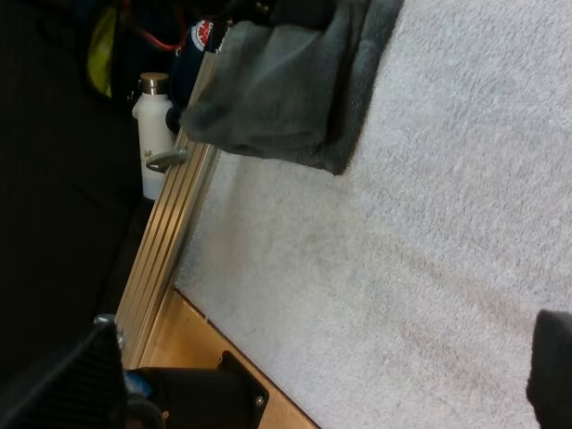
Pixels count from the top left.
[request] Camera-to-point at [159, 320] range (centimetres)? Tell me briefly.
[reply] The depth is 73.9 cm.
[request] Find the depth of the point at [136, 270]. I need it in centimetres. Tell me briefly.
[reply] Its depth is about 80.7 cm.
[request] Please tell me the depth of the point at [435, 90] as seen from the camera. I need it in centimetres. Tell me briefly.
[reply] I'd say 41.0 cm.
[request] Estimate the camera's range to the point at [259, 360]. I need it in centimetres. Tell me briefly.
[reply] Depth: 52.9 cm.
